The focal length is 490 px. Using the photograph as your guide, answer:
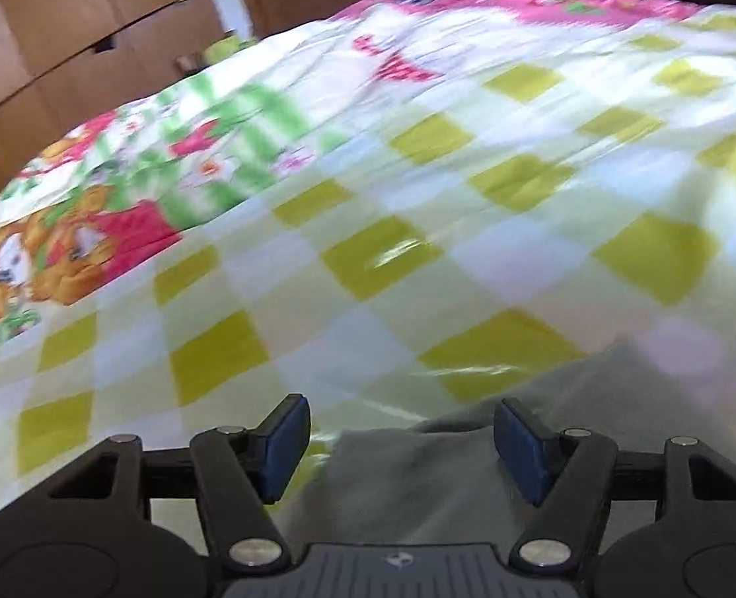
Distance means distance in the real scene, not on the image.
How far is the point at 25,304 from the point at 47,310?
6.3cm

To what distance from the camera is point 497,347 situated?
0.218 meters

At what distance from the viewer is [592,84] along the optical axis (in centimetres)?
37.6

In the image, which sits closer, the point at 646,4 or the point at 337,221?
the point at 337,221

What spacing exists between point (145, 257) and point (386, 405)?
0.973ft

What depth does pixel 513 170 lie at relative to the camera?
12.71 inches

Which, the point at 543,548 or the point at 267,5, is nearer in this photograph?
the point at 543,548

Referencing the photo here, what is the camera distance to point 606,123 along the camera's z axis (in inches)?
13.06

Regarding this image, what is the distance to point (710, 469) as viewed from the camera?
70mm

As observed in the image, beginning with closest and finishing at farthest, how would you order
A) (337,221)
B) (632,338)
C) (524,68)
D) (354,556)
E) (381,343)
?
(354,556) → (632,338) → (381,343) → (337,221) → (524,68)

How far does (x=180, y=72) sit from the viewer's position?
175.7 cm

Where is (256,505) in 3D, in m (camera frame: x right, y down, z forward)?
(-0.018, 0.033, 0.073)

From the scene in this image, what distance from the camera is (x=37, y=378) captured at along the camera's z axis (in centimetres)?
29.7

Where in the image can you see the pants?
(429, 474)

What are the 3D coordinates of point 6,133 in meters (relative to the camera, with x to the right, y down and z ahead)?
(-1.487, -0.653, 1.510)

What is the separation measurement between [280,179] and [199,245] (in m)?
0.097

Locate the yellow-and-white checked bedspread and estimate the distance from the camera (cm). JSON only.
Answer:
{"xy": [462, 230], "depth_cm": 28.9}

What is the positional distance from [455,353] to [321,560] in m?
0.171

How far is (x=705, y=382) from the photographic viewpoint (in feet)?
0.568
